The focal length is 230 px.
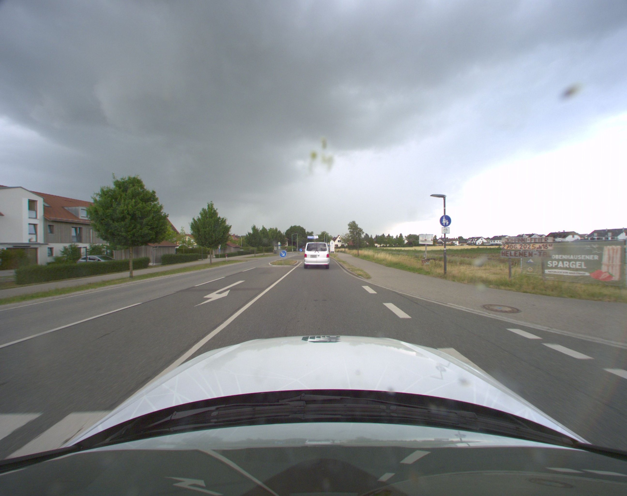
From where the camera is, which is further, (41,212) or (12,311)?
(41,212)

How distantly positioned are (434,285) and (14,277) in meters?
30.1

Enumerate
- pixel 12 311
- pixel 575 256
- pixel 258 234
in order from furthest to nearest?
pixel 258 234, pixel 575 256, pixel 12 311

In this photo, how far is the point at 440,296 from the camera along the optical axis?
7.27 metres

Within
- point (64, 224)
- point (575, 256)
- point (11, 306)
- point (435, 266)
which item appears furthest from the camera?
point (64, 224)

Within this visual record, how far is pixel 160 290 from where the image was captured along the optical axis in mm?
9019

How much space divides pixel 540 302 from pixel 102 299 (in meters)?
13.0

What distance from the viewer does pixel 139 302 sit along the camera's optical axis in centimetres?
688

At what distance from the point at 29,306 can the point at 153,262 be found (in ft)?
82.8

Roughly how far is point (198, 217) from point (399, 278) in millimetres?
25052

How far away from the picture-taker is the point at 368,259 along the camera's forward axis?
28.0m

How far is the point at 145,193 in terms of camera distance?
54.5 ft

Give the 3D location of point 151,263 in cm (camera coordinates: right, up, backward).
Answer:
(-2072, -209, -2918)

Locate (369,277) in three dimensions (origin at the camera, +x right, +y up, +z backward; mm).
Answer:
(2634, -1557, -11860)

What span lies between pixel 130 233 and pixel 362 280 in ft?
49.9

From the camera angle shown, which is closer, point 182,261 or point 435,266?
point 435,266

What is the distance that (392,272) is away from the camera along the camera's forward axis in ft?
46.3

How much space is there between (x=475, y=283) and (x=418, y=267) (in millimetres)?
5529

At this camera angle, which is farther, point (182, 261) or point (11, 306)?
point (182, 261)

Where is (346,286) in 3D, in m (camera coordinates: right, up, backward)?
(1.13, -1.56, -9.31)

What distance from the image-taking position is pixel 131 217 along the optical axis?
15.7 metres

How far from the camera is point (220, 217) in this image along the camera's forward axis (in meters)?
28.4

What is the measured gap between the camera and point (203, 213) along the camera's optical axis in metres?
28.1
